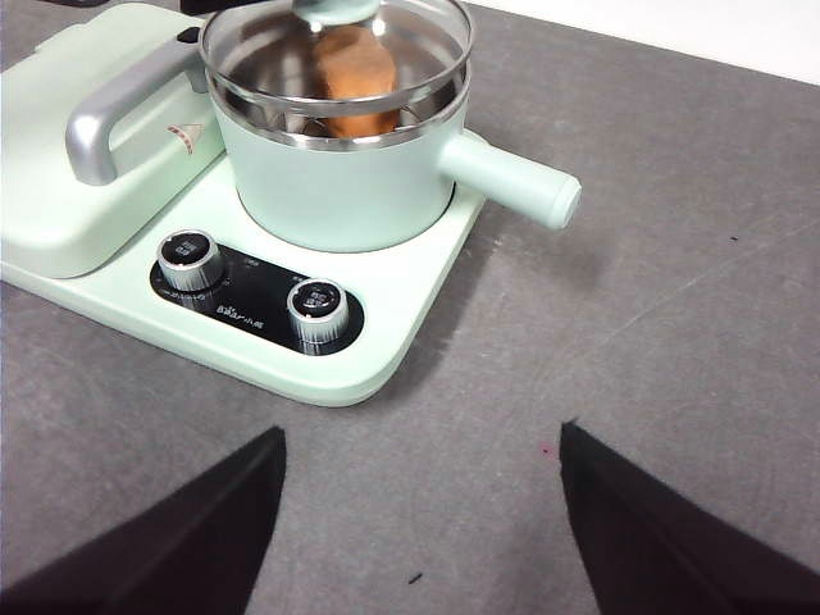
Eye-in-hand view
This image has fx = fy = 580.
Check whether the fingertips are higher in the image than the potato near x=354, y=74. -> No.
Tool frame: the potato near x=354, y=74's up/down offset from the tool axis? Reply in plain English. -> That's 0.075 m up, gripper frame.
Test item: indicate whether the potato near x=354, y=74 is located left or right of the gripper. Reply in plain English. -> Left for the potato near x=354, y=74.
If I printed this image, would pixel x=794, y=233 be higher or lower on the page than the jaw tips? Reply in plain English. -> Pixel x=794, y=233 is higher in the image.
